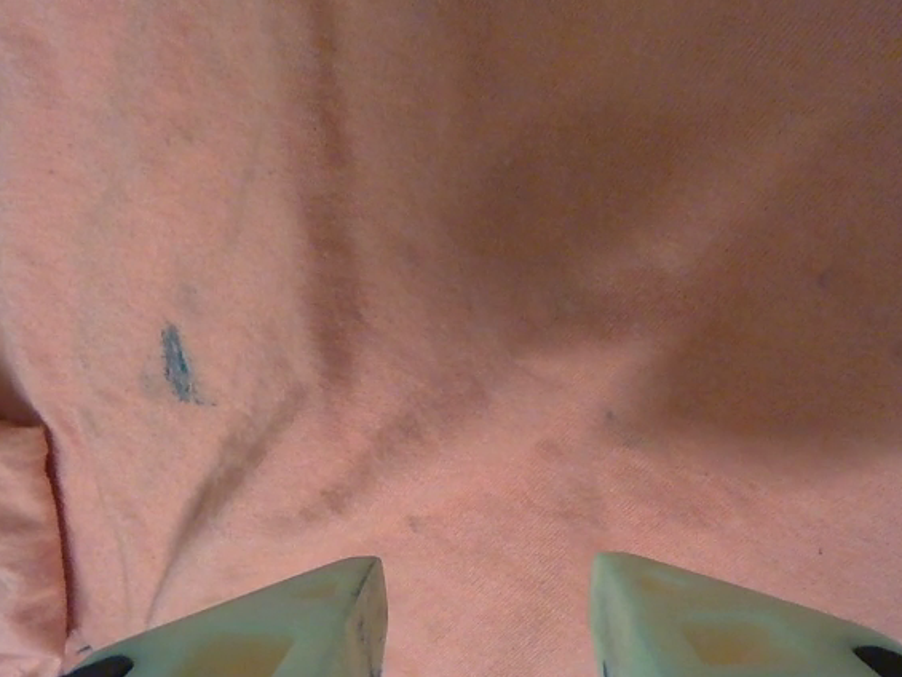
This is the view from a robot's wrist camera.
**Question:** fingers to the orange cloth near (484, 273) how far
Answer in m. Return JSON.
**Answer:** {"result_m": 0.052}

